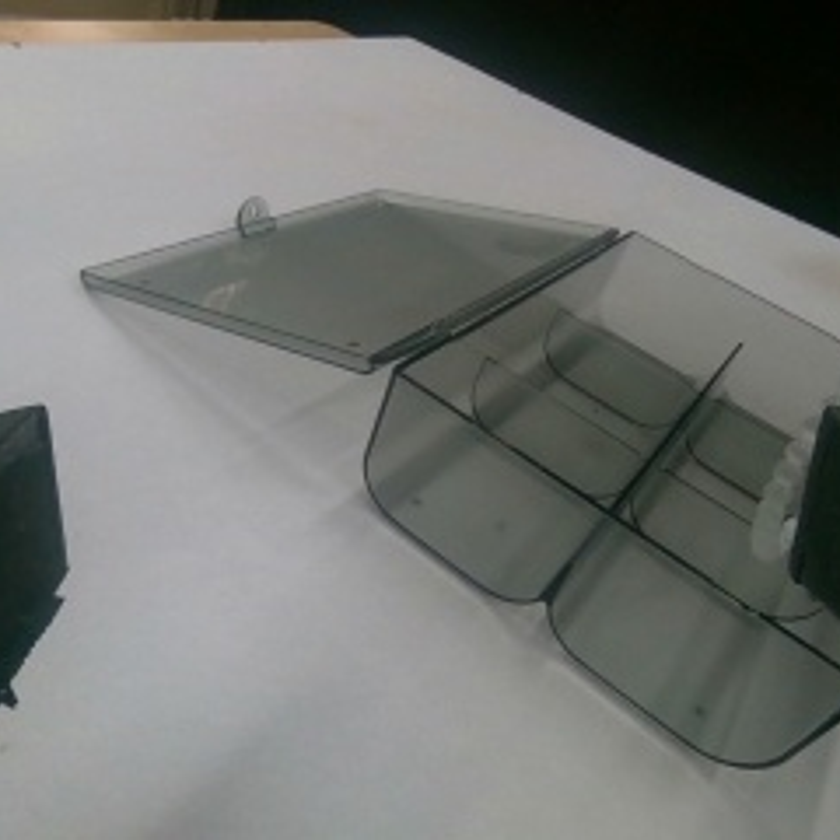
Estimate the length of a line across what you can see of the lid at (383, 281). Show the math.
Real span ~ 15.9 cm
Edge pixels: (85, 281), (551, 281)
Apparent span = 551 - 85 = 466 px
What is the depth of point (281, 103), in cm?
46.6
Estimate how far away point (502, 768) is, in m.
0.16
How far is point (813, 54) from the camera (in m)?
0.70
